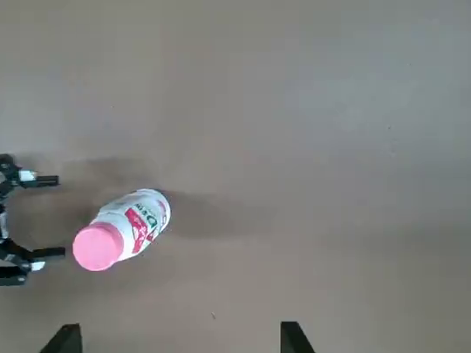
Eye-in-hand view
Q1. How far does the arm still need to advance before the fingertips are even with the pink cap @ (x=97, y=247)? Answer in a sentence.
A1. Counting only the direction the gripper points, the pink cap @ (x=97, y=247) is ahead of the jaw tips by 0.131m.

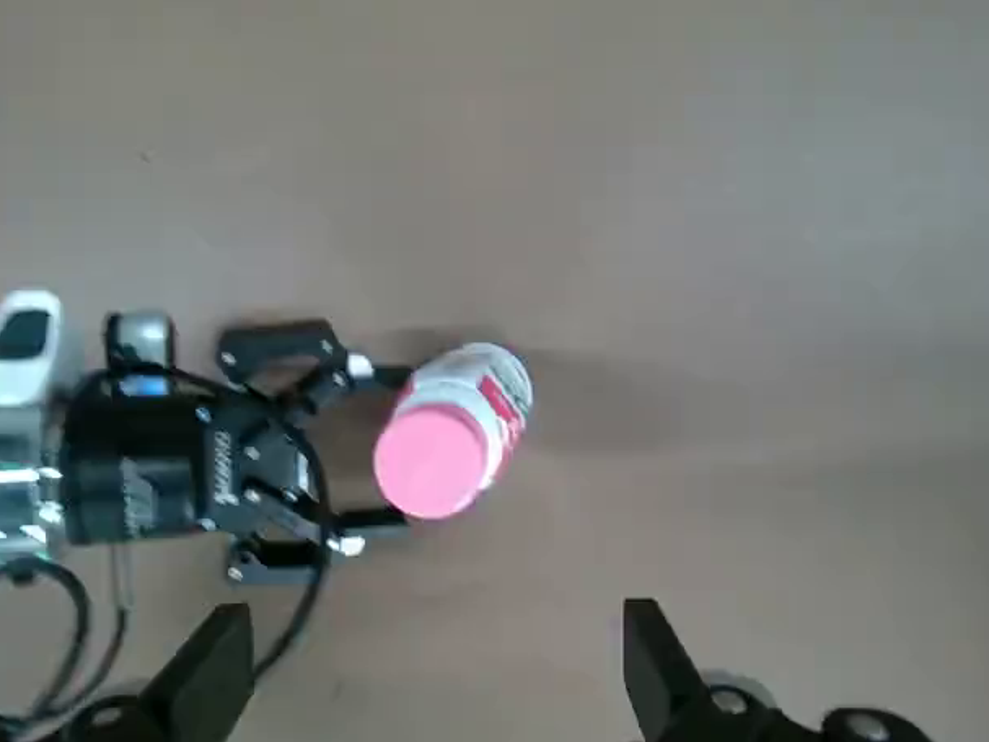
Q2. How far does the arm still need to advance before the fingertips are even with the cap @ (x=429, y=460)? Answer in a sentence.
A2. Counting only the direction the gripper points, the cap @ (x=429, y=460) is ahead of the jaw tips by 0.066m.

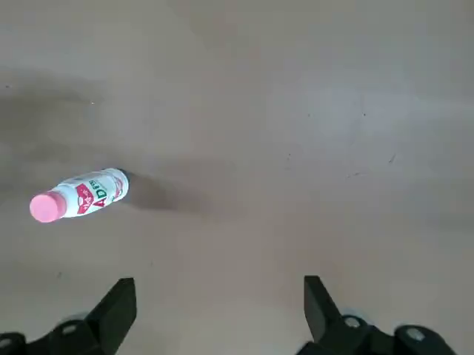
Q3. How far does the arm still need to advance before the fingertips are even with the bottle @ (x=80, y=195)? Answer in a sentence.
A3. Counting only the direction the gripper points, the bottle @ (x=80, y=195) is ahead of the jaw tips by 0.267m.

